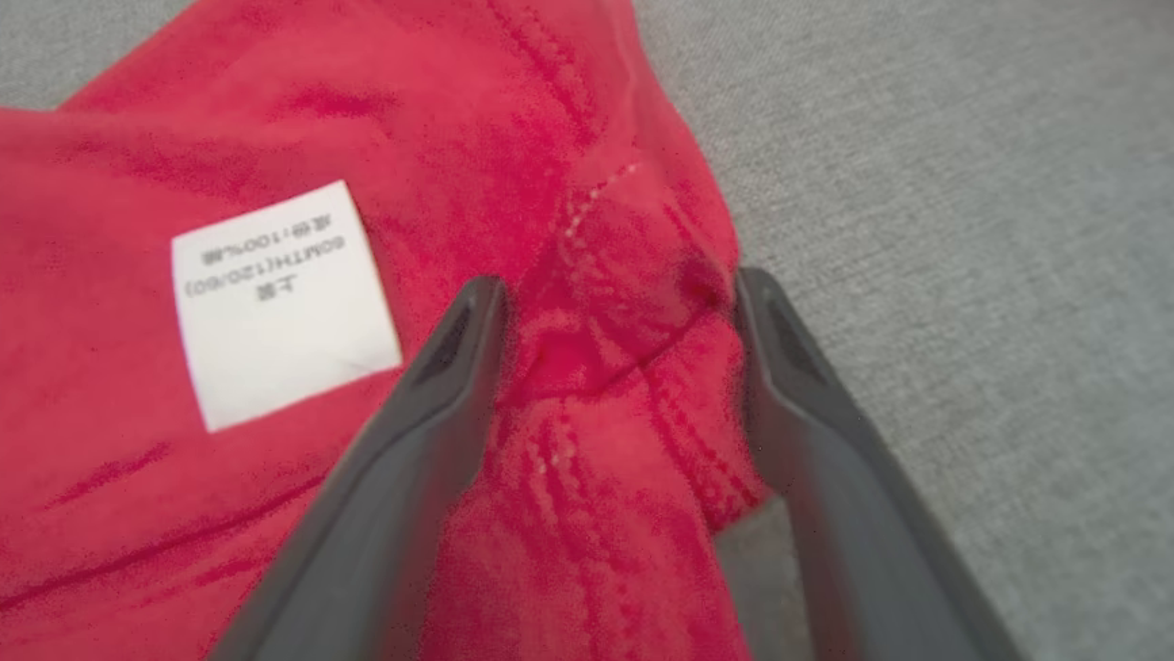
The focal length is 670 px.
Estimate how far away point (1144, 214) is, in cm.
9.6
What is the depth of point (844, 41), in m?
0.119
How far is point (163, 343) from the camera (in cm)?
9.7
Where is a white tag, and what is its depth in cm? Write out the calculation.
Pixel: (283, 300)
Endpoints: (182, 339), (377, 272)
Span in the image = sqrt((377 - 182)^2 + (339 - 272)^2) = 206 px
Actual span ≈ 2.9 cm
Depth = focal length * actual span / span in the image = 670 * 2.9 / 206 = 9.4 cm
